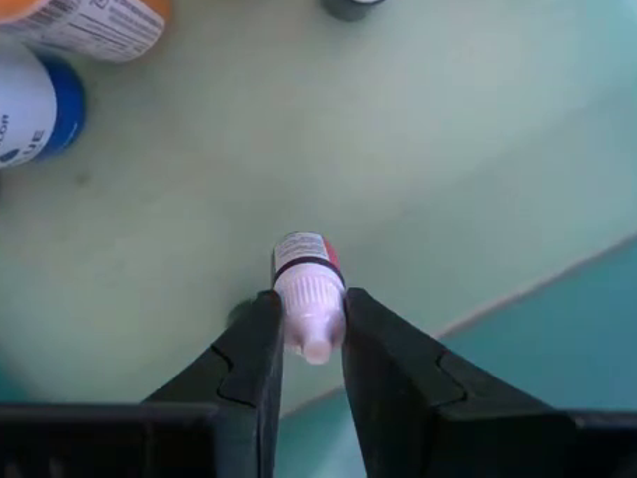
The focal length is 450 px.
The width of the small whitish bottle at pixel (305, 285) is 1.5 cm.
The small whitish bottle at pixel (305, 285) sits 9.9 cm from the camera.
